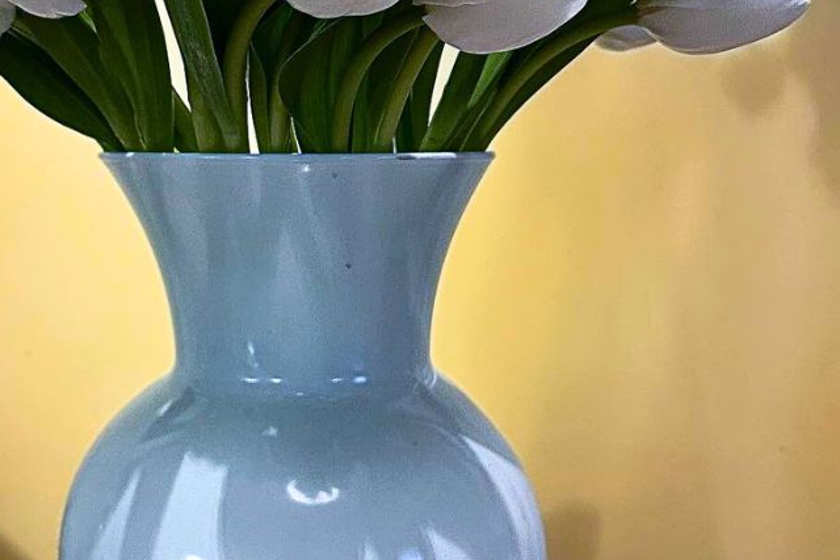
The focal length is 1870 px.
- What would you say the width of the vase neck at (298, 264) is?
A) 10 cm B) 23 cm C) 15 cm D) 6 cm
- A) 10 cm
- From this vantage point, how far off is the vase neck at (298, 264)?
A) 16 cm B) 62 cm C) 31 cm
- B) 62 cm
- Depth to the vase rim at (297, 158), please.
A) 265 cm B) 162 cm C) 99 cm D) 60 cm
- D) 60 cm
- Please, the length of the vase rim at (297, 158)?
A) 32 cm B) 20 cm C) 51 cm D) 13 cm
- D) 13 cm
